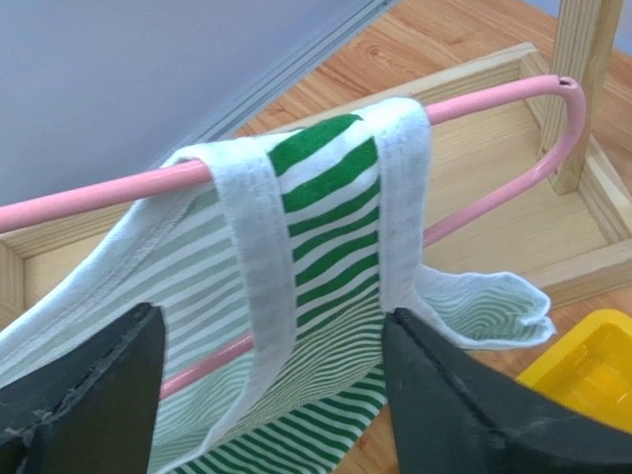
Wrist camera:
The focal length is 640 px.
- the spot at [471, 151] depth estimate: 0.621m
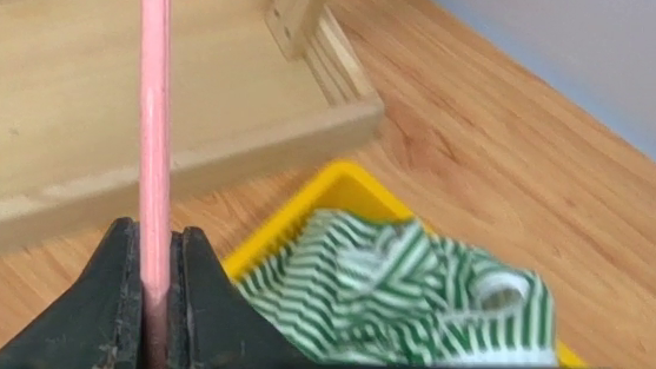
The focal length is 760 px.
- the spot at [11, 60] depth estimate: 0.588m
